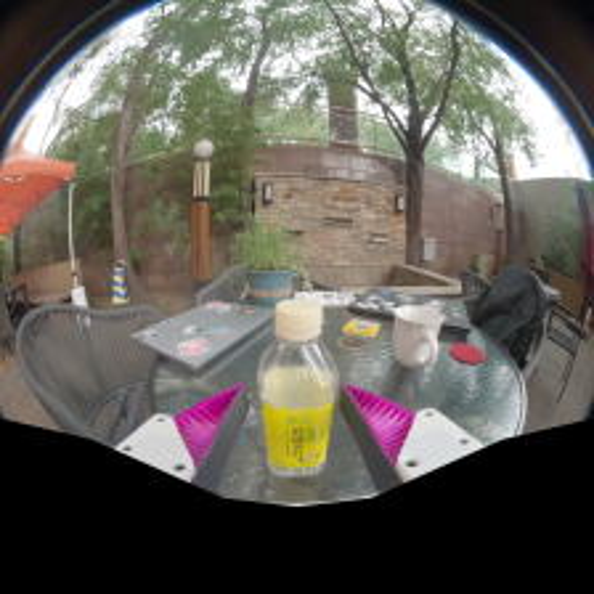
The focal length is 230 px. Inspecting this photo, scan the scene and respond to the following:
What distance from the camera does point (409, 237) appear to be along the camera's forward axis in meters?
3.478

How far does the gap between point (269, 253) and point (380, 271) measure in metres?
3.286

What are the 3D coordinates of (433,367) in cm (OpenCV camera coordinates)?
(26.0, 13.8, 37.6)

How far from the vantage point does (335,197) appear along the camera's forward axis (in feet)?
10.515

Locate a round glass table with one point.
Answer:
(491,393)

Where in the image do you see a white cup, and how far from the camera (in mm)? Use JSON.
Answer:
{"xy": [415, 338], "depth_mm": 362}

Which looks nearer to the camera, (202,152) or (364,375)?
(364,375)

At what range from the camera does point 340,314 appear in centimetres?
66.3

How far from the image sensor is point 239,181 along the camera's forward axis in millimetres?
2494

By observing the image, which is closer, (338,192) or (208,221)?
(208,221)

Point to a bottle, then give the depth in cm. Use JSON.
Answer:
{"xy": [298, 393], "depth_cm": 16.1}

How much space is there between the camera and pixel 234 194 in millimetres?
2520

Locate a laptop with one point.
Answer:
[208, 332]

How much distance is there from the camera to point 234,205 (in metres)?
2.615

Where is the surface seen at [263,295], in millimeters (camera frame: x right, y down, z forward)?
(-97, 0, 645)

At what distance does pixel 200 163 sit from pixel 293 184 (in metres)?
1.433

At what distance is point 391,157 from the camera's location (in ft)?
10.163

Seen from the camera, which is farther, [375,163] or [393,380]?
[375,163]

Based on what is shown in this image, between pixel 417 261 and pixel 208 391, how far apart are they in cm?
388.0

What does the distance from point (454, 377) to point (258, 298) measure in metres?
0.532

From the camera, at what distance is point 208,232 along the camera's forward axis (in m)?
2.322
